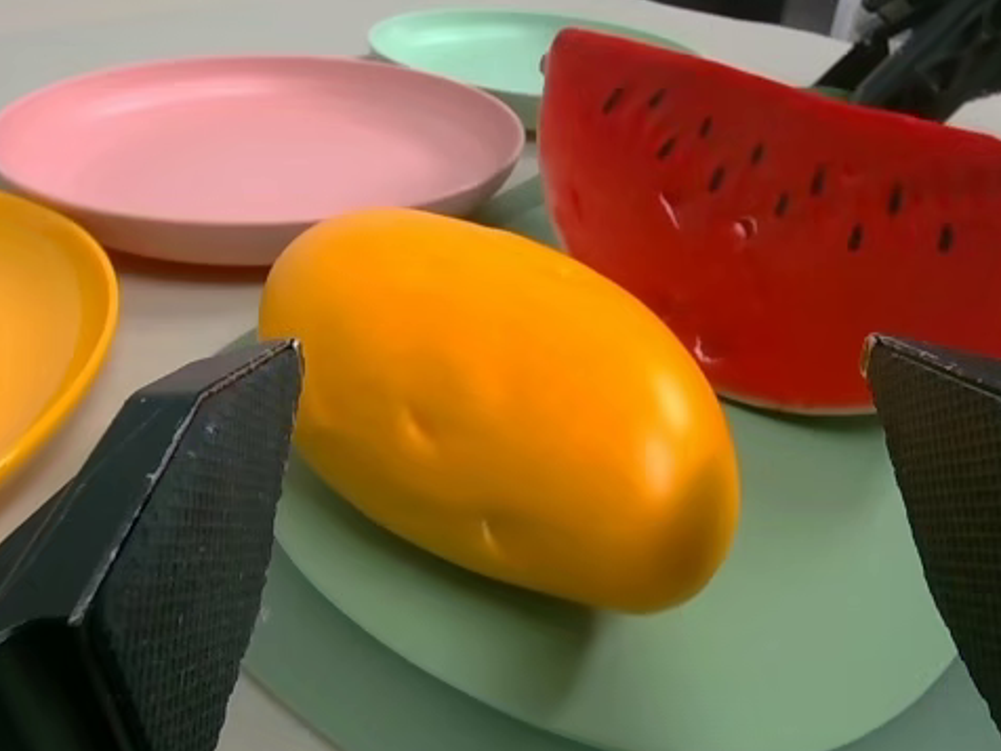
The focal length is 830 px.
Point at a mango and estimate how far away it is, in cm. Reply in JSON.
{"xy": [503, 407], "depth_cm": 12.5}
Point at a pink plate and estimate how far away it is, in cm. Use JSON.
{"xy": [350, 133], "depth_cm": 36.7}
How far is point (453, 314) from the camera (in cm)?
13.9
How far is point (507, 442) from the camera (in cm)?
12.4
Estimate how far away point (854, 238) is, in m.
0.168
